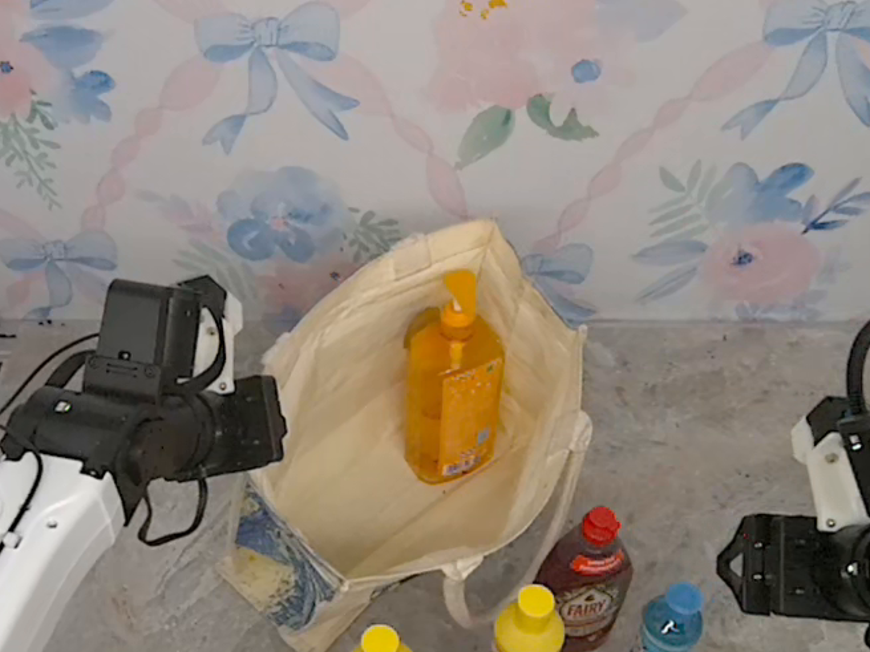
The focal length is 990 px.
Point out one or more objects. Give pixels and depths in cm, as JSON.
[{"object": "dark red soap bottle", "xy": [587, 574], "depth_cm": 85.5}]
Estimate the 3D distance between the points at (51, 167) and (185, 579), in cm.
48.0
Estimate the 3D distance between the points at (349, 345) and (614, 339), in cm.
43.9
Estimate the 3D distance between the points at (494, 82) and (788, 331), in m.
0.51
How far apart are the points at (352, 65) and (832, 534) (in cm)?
65.8
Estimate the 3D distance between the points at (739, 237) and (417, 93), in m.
0.43
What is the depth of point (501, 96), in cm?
104.2
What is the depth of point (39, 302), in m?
1.24
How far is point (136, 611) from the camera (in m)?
0.99
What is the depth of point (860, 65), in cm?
100.7
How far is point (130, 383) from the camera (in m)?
0.62
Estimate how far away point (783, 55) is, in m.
1.00
